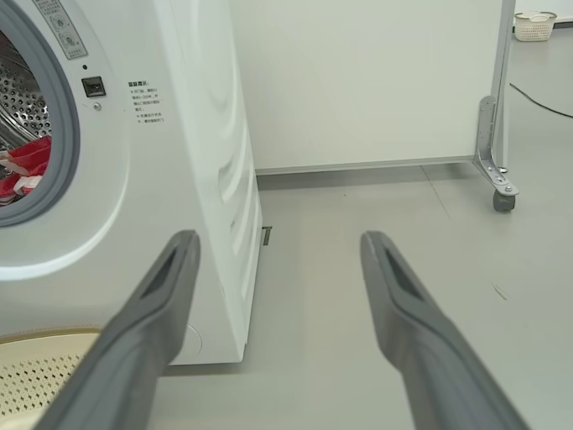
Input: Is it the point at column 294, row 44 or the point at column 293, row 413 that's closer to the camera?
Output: point at column 293, row 413
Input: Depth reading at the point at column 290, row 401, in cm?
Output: 58.2
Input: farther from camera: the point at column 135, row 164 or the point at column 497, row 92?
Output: point at column 497, row 92
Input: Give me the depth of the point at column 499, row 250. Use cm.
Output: 85.1
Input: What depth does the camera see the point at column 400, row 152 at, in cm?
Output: 107.1
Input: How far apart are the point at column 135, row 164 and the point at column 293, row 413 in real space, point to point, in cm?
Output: 39.8
